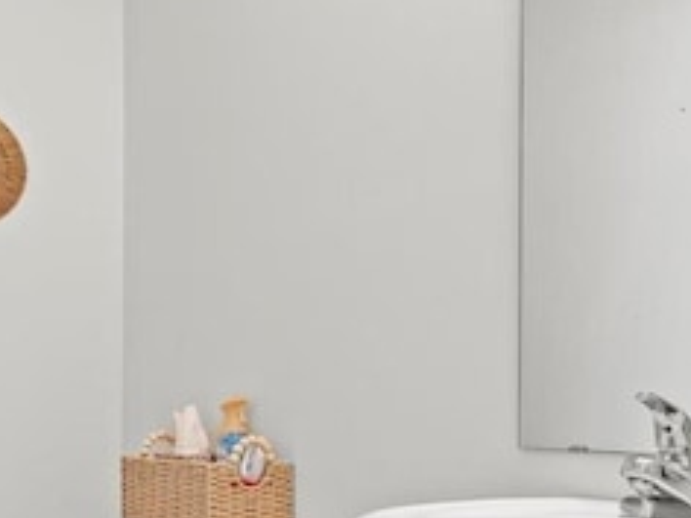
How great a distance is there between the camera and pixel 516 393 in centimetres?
140

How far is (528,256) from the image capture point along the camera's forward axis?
1421 millimetres

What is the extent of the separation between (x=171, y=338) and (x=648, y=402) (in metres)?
1.12

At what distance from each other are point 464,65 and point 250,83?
520 millimetres

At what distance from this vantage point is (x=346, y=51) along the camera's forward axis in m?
1.71

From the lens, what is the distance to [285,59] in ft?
6.01

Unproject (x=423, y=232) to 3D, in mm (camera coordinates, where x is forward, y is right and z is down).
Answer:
(1553, 116, -35)

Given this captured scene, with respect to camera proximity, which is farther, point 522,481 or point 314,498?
point 314,498

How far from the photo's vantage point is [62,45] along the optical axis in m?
2.19

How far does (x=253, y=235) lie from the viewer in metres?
1.85

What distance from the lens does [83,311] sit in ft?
6.96

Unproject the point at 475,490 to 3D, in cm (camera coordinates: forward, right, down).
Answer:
(142, 19, 36)

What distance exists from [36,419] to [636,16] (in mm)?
1412

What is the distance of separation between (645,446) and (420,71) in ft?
2.28

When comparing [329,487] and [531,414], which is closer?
[531,414]

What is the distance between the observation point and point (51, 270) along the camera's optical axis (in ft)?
6.82

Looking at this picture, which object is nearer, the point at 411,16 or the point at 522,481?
the point at 522,481

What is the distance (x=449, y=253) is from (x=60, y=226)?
1.02m

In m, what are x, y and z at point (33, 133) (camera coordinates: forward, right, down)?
(2.09, -0.73, -0.29)

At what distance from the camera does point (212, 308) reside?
1925mm

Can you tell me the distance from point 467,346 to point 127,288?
1.02 m
